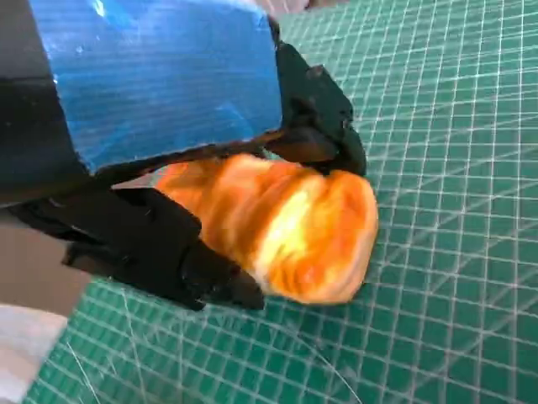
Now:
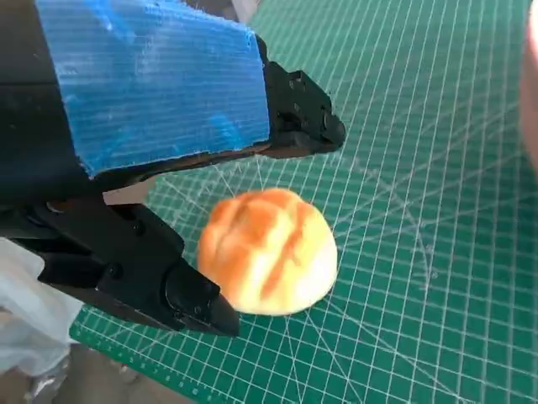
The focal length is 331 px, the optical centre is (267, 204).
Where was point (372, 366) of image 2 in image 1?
out of view
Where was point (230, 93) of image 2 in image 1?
moved
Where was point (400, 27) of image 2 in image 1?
[393, 90]
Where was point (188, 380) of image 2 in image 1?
out of view
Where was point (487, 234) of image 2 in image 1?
out of view
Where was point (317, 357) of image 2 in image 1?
out of view
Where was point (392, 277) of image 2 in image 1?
out of view
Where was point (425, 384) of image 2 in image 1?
out of view
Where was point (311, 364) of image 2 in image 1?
out of view
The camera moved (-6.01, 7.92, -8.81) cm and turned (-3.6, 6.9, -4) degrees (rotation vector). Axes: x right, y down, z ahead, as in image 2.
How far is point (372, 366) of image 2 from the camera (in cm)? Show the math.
In image 1: out of view, so can't triangulate
Estimated depth ≈ 16.3 cm
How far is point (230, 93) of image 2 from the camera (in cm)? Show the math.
In image 1: it moved, so can't triangulate
Estimated depth ≈ 7.5 cm
